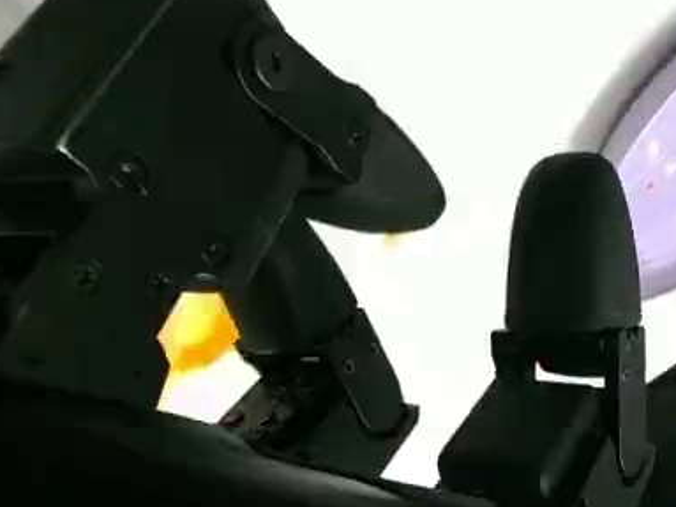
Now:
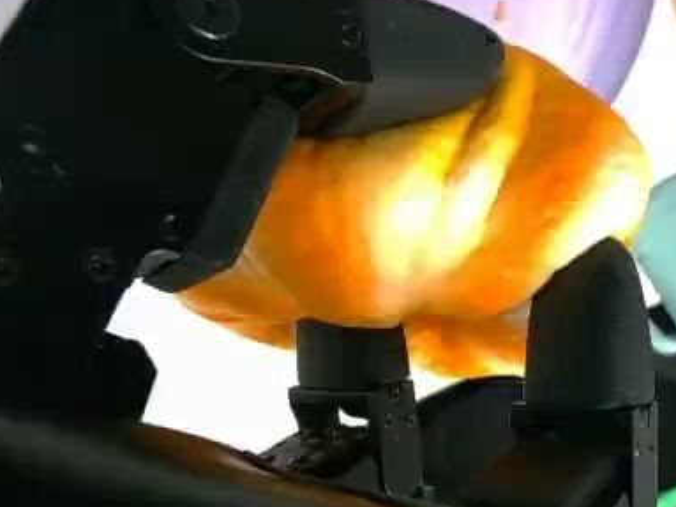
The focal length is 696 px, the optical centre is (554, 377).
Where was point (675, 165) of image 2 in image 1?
out of view
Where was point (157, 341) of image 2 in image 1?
hidden
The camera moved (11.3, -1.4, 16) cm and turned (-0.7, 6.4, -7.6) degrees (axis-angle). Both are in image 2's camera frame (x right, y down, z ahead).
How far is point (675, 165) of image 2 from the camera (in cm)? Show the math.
In image 1: out of view, so can't triangulate
Depth by eye ≈ 40.6 cm
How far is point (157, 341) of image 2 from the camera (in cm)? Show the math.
In image 1: hidden, so can't triangulate
Depth by eye ≈ 28.4 cm
